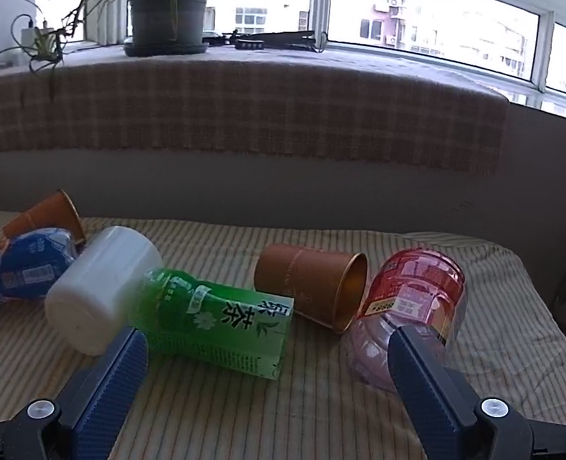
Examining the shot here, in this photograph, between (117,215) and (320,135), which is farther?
(117,215)

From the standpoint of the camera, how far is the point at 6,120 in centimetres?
48.5

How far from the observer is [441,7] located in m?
1.072

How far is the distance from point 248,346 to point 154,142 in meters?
0.374

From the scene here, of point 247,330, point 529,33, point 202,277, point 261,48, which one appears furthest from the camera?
point 529,33

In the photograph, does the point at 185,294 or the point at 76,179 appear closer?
the point at 185,294

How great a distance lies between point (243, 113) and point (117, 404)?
46.1 cm

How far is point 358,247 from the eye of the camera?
0.440m

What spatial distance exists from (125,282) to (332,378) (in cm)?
17.1

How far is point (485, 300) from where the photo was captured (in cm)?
35.7

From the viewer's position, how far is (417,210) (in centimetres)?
56.8

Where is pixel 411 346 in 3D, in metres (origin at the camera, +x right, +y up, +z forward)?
(0.036, -0.032, 0.099)

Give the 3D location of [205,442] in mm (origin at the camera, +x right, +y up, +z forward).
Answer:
(-49, -137, 218)

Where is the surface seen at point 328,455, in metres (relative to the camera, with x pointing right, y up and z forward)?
(0.030, -0.145, 0.216)

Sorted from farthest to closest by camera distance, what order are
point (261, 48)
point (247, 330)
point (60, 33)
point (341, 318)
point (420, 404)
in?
point (261, 48) → point (60, 33) → point (341, 318) → point (247, 330) → point (420, 404)

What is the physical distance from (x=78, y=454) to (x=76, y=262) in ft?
0.774

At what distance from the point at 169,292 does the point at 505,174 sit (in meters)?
0.539

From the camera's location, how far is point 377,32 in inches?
44.49

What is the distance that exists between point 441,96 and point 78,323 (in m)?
0.511

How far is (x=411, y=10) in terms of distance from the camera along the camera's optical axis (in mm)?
1086

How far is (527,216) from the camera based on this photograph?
58.1 cm

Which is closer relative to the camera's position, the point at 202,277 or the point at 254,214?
the point at 202,277

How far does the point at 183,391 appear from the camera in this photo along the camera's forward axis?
0.251 meters
